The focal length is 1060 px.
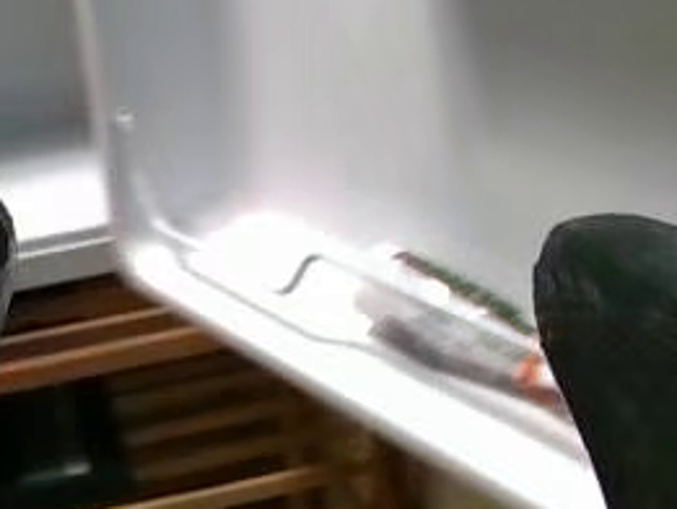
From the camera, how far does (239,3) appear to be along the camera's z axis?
43.3cm

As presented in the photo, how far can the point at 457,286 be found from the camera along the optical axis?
15.56 inches

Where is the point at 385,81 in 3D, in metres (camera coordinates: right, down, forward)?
(0.016, -0.064, 0.393)

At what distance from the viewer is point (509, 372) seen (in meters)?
0.37

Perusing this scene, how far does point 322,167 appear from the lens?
0.43 m

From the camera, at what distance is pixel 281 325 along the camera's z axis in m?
0.43

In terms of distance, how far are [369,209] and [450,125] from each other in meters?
0.06

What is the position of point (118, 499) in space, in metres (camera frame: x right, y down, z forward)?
(-0.156, 0.172, 0.747)

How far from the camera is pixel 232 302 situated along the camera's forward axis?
17.65 inches

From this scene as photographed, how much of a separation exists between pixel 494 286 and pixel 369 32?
10.2 centimetres

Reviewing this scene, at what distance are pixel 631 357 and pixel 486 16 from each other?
10.79 inches

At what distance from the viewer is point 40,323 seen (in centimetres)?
58.5

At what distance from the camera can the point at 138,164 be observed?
0.44 metres

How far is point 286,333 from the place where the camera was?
0.43 m

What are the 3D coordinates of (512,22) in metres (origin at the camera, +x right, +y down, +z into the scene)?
(0.055, -0.074, 0.343)
